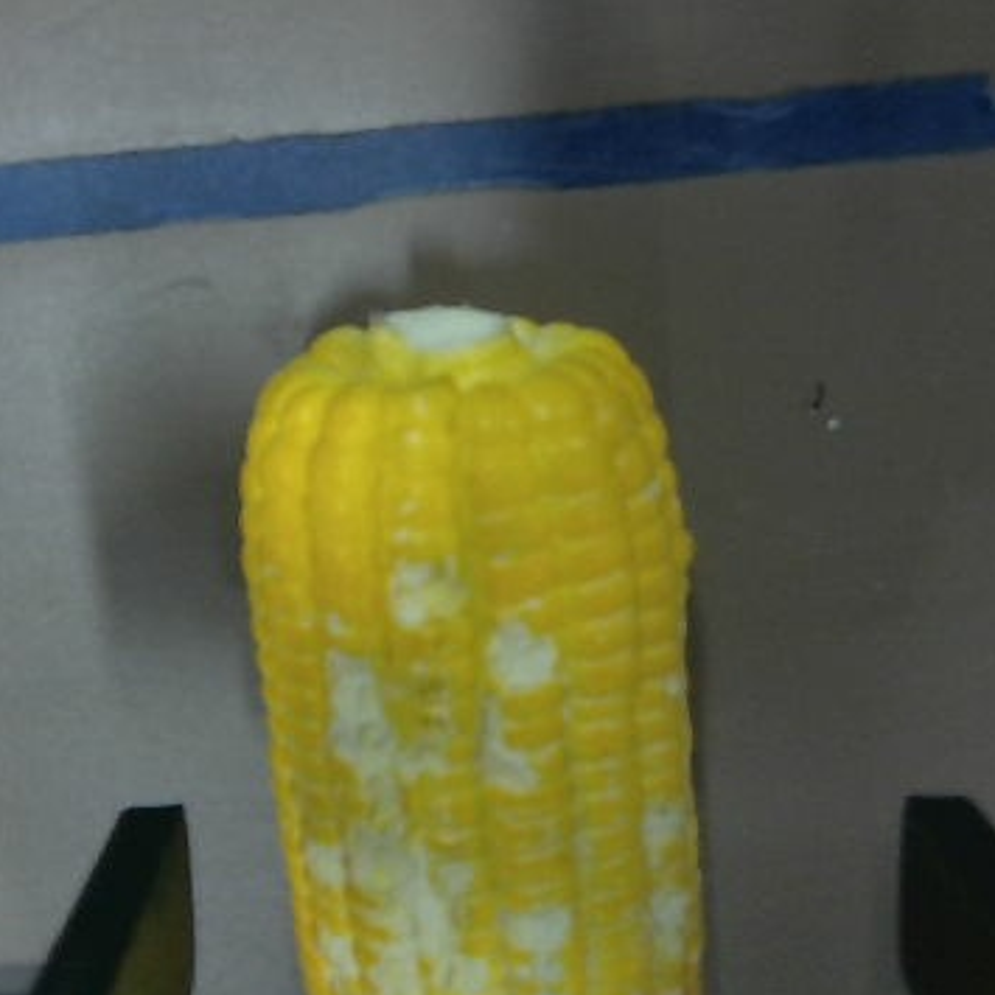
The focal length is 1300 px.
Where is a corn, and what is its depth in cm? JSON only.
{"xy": [469, 545], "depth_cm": 13.1}
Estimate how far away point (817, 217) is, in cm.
16.3
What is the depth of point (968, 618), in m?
0.179
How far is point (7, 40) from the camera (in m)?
0.154
